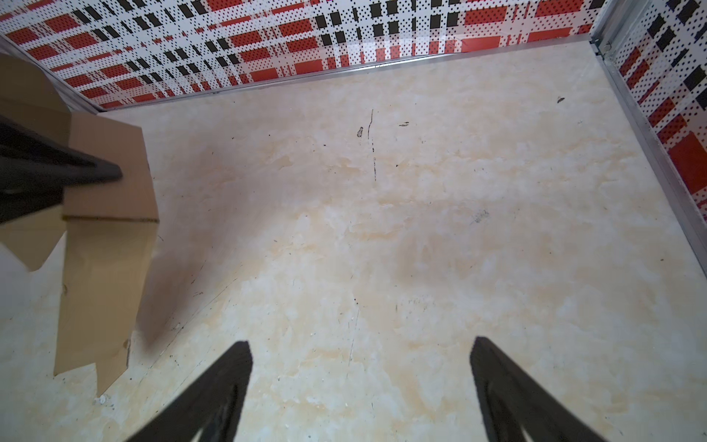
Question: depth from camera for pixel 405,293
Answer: Approximately 30.0 cm

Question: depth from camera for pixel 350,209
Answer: Approximately 36.8 cm

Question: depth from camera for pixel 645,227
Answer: Approximately 27.7 cm

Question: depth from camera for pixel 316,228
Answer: Approximately 36.6 cm

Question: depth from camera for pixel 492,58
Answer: Approximately 44.0 cm

